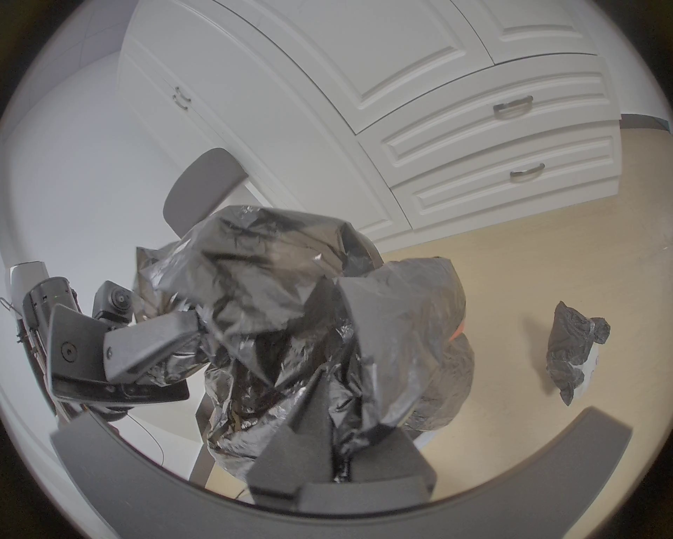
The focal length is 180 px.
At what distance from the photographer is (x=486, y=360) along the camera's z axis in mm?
291

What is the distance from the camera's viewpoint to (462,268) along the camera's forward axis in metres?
0.474

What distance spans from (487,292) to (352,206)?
497 millimetres

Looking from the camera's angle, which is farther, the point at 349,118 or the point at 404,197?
the point at 404,197

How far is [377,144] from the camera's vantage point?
424 mm

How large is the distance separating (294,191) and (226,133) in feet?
1.156

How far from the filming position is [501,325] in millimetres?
311

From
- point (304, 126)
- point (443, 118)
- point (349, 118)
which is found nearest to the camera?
point (443, 118)

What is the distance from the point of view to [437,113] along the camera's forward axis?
30.9 centimetres

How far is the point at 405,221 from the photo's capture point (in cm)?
59.8

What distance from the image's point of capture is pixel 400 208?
1.857 ft

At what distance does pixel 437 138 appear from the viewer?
0.355m

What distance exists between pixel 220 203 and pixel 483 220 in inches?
37.62

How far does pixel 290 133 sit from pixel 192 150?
0.547 m

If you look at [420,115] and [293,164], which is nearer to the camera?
[420,115]

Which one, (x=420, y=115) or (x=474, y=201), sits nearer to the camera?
(x=420, y=115)

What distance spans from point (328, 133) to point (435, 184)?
1.121 ft

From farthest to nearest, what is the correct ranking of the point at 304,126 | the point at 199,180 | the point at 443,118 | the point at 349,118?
the point at 199,180
the point at 304,126
the point at 349,118
the point at 443,118

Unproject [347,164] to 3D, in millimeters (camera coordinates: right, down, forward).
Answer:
(35, -321, 505)

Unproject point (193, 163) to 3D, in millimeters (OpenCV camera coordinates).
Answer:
(-556, -415, 529)

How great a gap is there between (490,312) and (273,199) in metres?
0.826

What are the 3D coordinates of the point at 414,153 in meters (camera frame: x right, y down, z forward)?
(0.205, -0.308, 0.409)

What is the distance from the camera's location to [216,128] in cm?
49.9
